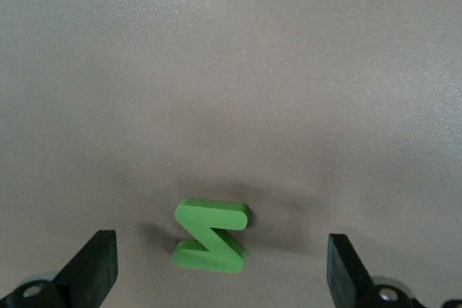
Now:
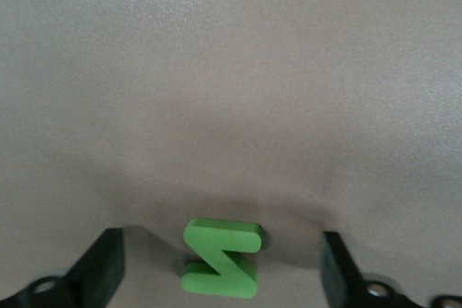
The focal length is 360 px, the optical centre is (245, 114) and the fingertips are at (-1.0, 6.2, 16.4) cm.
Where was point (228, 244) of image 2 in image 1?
[216, 222]
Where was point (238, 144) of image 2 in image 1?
[226, 128]
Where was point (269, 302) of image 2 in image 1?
[255, 278]
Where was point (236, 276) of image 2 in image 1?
[224, 253]
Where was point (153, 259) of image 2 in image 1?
[146, 237]
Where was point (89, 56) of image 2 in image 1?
[87, 46]
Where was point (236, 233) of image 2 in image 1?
[224, 212]
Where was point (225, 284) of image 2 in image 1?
[213, 260]
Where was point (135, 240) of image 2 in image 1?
[130, 220]
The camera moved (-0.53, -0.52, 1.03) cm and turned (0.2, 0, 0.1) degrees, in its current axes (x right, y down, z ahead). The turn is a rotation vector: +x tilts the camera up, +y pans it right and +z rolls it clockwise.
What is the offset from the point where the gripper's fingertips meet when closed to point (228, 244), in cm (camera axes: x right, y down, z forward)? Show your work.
Match in image 1: (216, 222)
Lens distortion: small
Without the rotation = (216, 222) rotated by (-0.2, 0, -0.1) degrees = (216, 223)
Disparity in y = 223 - 244 = -21 px
Pixels from centre = 223 - 114 = 109 px
Depth = (focal length * move down - pixels from centre * move ahead) / disparity = (360 * (-0.52) - 109 * 1.03) / (-21) = (-187.2 - 112.27) / (-21) = -299.47 / (-21) = 14.3 cm
Right of the camera = (x - centre x) * depth / focal length = (228 - 245) * 14.3 / 360 = -0.7 cm
Down from the camera = (y - centre y) * depth / focal length = (244 - 114) * 14.3 / 360 = 5.2 cm
Offset = (right, down, depth) - fingertips = (-0.7, 5.2, 14.3) - (-1.0, 6.2, 16.4) = (0.3, -1.0, -2.1) cm
Between the fingers? maybe
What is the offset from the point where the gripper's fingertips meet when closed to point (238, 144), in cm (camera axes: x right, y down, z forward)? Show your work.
Match in image 1: (226, 128)
Lens distortion: small, but the parallax is too slight for a reliable depth
Depth by eye ≈ 14.7 cm
Right of the camera = (x - centre x) * depth / focal length = (238 - 245) * 14.7 / 360 = -0.3 cm
Down from the camera = (y - centre y) * depth / focal length = (144 - 114) * 14.7 / 360 = 1.2 cm
Offset = (right, down, depth) - fingertips = (-0.3, 1.2, 14.7) - (-1.0, 6.2, 16.4) = (0.7, -5.0, -1.7) cm
Between the fingers? no
